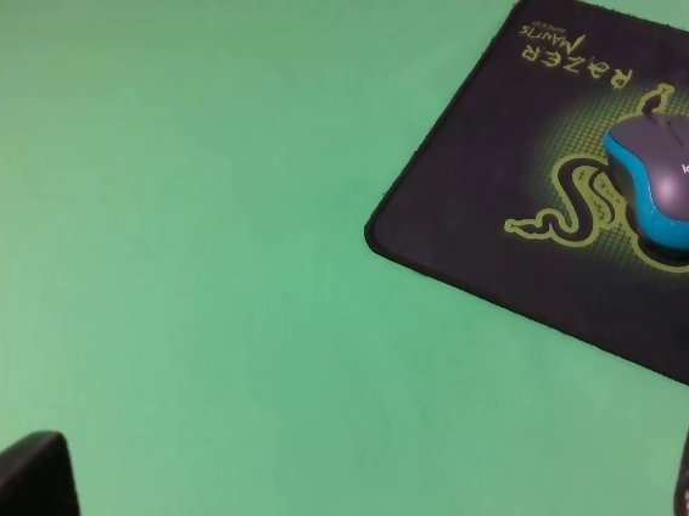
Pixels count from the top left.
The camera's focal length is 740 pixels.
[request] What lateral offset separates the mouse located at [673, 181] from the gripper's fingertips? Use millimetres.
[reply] right 170 millimetres
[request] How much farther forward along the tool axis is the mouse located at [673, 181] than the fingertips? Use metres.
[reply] approximately 0.279 metres
